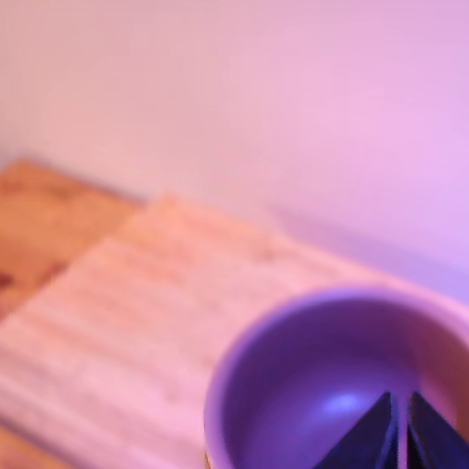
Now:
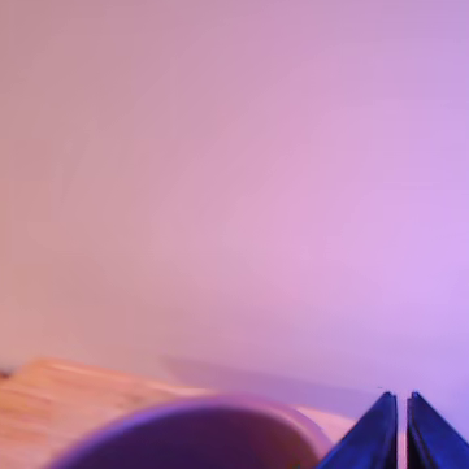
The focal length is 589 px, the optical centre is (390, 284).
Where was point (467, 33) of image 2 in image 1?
out of view
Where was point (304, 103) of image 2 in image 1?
out of view
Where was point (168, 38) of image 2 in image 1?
out of view
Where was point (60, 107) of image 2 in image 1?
out of view
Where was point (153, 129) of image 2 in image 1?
out of view
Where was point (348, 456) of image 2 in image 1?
on the gripper
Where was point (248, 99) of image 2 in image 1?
out of view
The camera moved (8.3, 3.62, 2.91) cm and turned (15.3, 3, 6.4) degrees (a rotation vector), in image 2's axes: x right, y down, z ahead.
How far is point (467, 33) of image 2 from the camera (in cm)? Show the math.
Same point in image 1: out of view, so can't triangulate
Estimated depth: about 45.9 cm
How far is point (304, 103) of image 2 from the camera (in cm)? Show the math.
Same point in image 1: out of view, so can't triangulate
Estimated depth: about 51.4 cm
